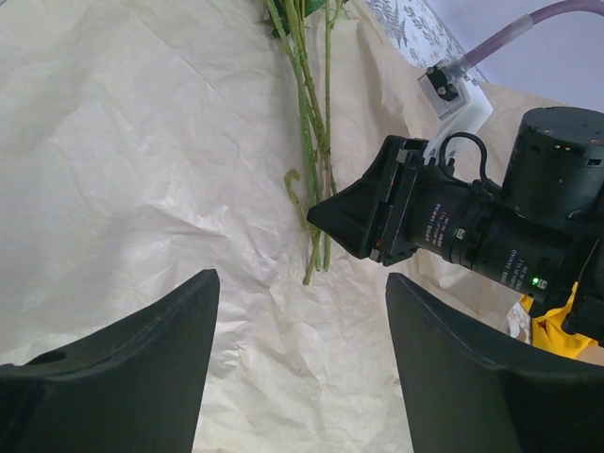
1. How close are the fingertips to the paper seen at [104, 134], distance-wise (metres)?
roughly 0.204 meters
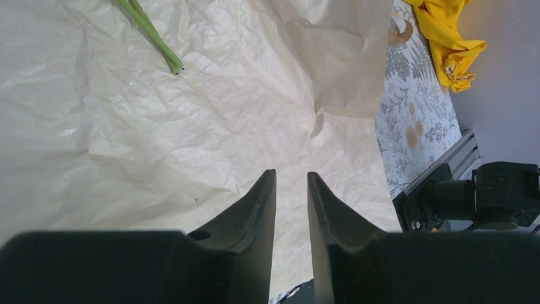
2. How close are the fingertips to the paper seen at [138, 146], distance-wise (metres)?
roughly 0.129 meters
